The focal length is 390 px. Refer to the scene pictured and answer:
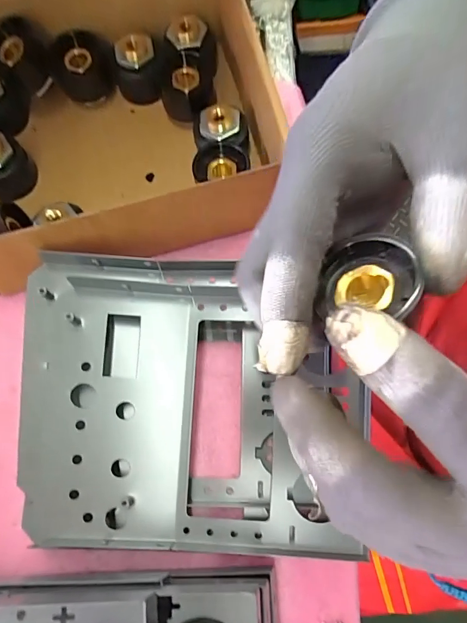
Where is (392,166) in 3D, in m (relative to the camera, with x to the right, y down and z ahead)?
(0.060, -0.048, 0.161)

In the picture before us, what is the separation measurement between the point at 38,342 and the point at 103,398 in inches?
2.36

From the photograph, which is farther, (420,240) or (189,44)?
(189,44)

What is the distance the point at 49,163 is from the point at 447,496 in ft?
1.225

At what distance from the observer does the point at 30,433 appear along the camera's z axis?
0.229 meters

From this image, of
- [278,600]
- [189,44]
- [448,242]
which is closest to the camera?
[448,242]

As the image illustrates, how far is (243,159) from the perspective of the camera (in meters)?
0.289

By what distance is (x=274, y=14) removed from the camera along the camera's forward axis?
40.2cm

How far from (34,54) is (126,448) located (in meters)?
0.277

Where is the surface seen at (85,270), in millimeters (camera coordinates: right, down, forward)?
(-94, -18, 268)

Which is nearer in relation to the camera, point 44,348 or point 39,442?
point 39,442

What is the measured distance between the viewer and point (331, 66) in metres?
1.370

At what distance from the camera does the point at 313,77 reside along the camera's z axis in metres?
1.302

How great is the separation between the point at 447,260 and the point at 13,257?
0.787ft

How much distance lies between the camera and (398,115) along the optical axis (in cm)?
15.3

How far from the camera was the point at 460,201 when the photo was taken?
0.136m

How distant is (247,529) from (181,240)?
0.198m

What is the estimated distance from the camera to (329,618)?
186mm

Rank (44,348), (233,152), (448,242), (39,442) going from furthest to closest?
(233,152) > (44,348) > (39,442) > (448,242)

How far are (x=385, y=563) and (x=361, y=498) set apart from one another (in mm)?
320

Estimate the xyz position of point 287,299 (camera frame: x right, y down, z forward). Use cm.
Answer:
(1.8, 0.0, 13.1)

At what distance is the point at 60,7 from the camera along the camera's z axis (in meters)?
0.339
